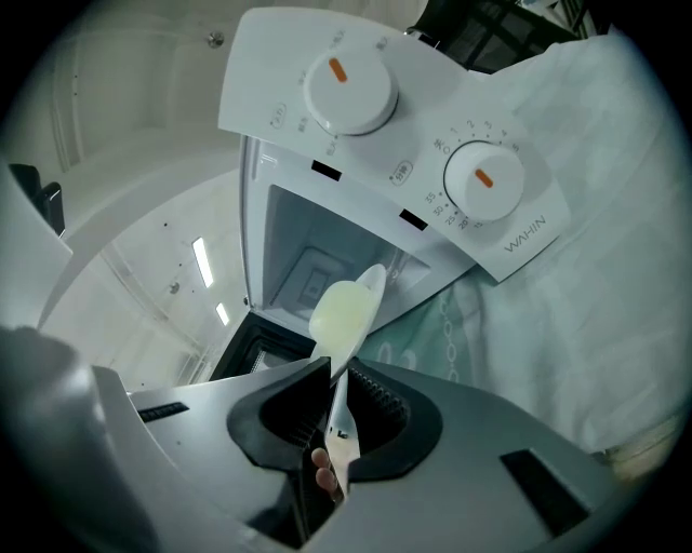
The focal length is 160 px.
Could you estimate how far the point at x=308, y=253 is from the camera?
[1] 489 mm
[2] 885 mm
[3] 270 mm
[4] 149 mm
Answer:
1
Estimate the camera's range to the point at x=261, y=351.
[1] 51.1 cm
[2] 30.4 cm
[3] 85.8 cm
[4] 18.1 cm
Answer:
2
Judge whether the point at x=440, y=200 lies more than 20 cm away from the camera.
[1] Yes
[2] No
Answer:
2
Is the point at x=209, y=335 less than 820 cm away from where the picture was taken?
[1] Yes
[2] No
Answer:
1
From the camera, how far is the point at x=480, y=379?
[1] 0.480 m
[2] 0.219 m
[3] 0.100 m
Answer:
3
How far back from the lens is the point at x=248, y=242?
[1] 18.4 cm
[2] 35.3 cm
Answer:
1
